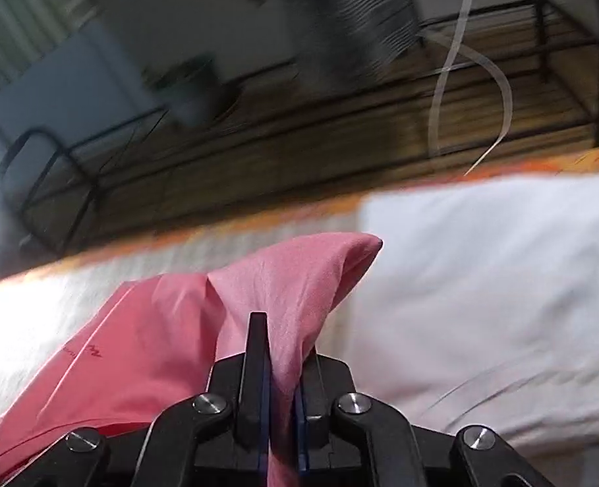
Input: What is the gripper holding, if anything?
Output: It is holding a piece of pink fabric between its jaws.
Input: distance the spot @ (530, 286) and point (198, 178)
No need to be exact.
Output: 1022 mm
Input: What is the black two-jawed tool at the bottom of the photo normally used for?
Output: Gripping and picking things up
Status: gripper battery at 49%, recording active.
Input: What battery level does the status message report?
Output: The battery level is reported as 49%.
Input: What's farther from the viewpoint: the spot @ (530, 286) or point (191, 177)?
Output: Point (191, 177)
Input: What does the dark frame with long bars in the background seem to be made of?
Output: It seems to be made of metal.
